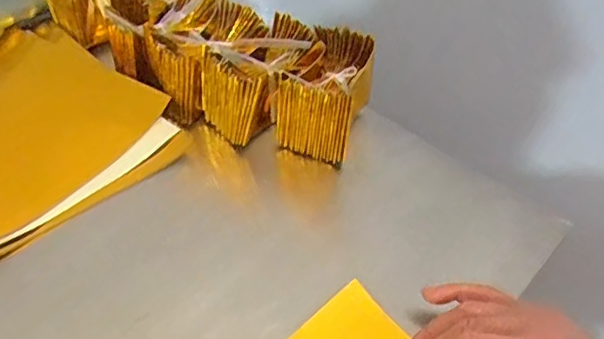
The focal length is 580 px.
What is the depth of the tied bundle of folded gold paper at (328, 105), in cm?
53.2
